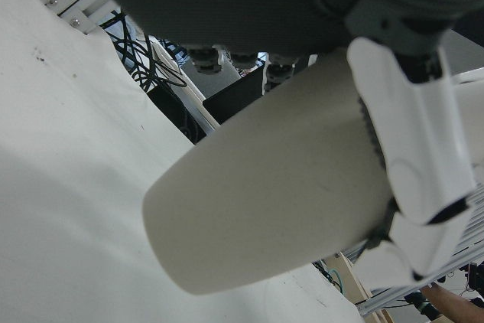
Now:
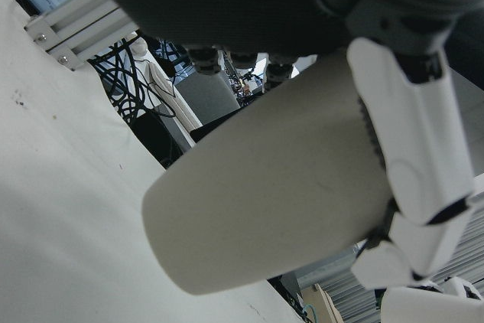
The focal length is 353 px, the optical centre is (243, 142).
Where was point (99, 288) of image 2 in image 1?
[139, 233]
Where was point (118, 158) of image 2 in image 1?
[139, 119]
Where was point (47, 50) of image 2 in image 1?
[58, 14]
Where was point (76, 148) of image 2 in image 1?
[98, 106]
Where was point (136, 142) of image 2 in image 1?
[153, 107]
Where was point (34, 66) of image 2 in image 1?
[49, 27]
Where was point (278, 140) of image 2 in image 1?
moved
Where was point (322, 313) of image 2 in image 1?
[346, 277]
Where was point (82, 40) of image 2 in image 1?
[92, 1]
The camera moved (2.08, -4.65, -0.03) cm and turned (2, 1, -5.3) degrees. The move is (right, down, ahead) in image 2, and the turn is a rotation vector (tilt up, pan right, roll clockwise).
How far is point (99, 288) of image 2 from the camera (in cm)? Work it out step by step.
Match in image 1: (139, 233)
Lens distortion: small
Corrected for the turn = (139, 233) rotated by (-2, -1, 5.3) degrees = (123, 236)
Disparity in y = 236 − 288 = -52 px
Pixels from centre = 236 − 142 = 94 px
Depth = (focal length × move down − pixels from centre × move ahead) / disparity = (353 × (-4.65) − 94 × (-0.03)) / (-52) = (-1641.45 − (-2.82)) / (-52) = -1638.63 / (-52) = 31.5 cm
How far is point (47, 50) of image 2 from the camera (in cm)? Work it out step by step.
Match in image 1: (58, 14)
Lens distortion: small
Corrected for the turn = (58, 14) rotated by (-2, -1, 5.3) degrees = (65, 10)
Disparity in y = 10 − 50 = -40 px
Pixels from centre = 10 − 142 = -132 px
Depth = (focal length × move down − pixels from centre × move ahead) / disparity = (353 × (-4.65) − (-132) × (-0.03)) / (-40) = (-1641.45 − 3.96) / (-40) = -1645.41 / (-40) = 41.1 cm
